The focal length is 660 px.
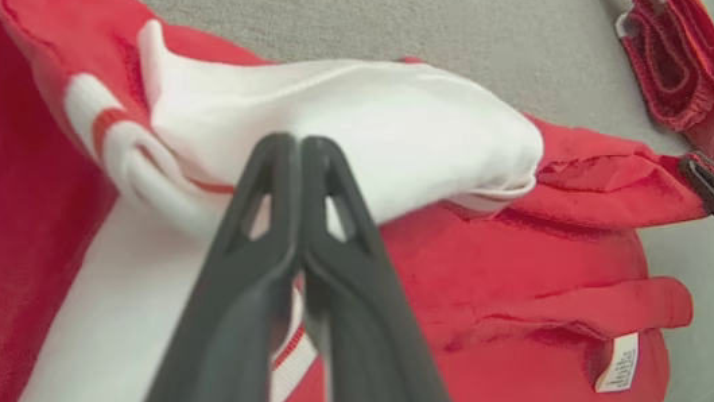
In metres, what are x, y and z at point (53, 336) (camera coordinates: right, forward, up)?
(-0.067, 0.142, -0.030)

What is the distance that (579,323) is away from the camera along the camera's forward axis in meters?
0.32

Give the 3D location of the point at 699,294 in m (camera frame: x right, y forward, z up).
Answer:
(0.246, 0.513, -0.066)

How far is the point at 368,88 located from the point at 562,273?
0.713 ft

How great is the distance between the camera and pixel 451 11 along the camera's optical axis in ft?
1.14

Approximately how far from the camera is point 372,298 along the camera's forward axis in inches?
3.09

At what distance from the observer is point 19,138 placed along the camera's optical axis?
16.0 centimetres

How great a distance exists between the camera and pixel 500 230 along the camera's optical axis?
310mm

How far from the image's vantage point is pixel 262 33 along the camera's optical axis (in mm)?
238

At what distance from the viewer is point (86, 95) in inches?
4.42

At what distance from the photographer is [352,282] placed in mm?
80

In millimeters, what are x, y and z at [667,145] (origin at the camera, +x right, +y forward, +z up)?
(241, 539, 45)

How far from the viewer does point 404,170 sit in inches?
5.94
